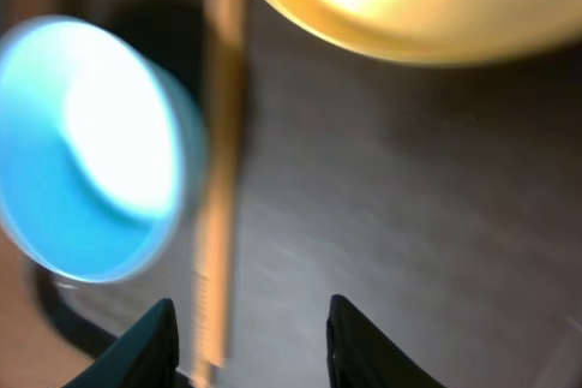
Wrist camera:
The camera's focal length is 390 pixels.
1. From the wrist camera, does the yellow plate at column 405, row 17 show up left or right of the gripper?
right
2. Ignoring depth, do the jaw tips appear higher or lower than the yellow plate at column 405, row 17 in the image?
lower
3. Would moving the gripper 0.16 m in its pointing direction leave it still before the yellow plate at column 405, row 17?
no
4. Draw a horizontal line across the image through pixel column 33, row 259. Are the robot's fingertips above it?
no
